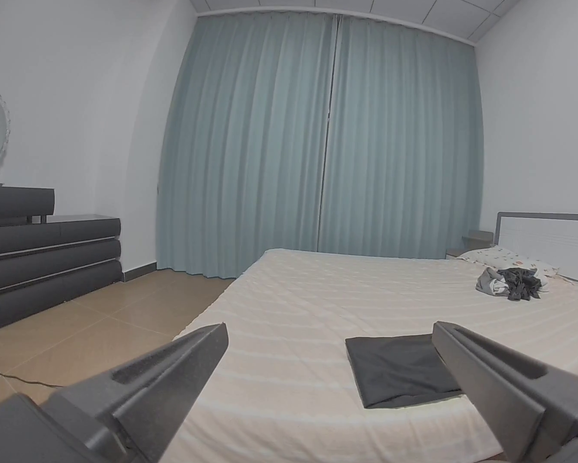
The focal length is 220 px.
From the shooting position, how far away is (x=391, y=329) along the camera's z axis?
581mm

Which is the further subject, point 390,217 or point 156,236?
point 156,236

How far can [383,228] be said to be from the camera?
76.74 inches

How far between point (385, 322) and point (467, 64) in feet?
9.623

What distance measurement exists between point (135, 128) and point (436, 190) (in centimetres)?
284.6

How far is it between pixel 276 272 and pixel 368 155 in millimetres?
1425

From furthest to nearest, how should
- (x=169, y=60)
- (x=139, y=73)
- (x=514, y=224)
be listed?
1. (x=169, y=60)
2. (x=139, y=73)
3. (x=514, y=224)

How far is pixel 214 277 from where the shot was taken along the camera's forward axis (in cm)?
220.9

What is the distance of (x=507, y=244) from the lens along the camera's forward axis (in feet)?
4.482

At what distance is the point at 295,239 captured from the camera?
81.00 inches

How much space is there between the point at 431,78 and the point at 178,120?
2681mm

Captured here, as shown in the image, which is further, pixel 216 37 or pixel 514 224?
pixel 216 37

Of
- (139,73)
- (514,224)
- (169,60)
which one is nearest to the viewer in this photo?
(514,224)

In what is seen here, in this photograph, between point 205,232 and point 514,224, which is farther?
point 205,232

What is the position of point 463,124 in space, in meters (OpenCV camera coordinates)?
(1.775, -1.114, 1.718)

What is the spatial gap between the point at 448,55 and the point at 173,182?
330.0 cm

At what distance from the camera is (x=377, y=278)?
1.102m

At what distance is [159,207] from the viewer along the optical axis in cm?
217.7

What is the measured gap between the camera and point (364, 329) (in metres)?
0.591

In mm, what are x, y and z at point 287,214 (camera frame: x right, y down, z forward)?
(-15, -156, 2045)

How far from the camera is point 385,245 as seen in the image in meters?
1.961

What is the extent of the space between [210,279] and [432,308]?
1.952 m

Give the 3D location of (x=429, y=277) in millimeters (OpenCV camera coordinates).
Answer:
(788, 275, 1103)
